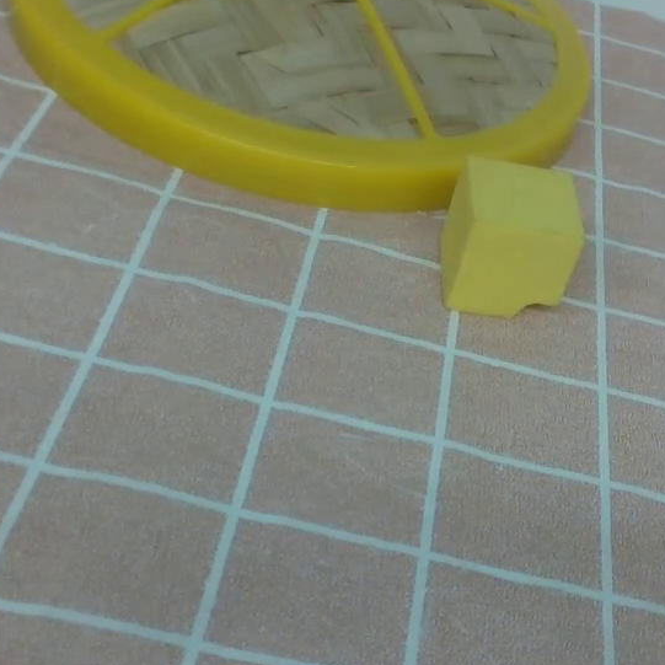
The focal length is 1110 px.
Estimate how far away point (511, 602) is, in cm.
27.1
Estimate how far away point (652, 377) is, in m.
0.345
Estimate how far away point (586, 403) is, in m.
0.330
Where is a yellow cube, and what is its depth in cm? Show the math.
Pixel: (513, 226)
Endpoints: (500, 316), (523, 166)
Size in pixels = sqrt((523 - 500)^2 + (316 - 166)^2) = 152 px
Actual size: about 4.6 cm
Distance = focal length * actual size / size in pixels = 1110 * 4.6 / 152 = 33.6 cm
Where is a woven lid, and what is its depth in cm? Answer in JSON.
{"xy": [267, 51], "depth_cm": 37.3}
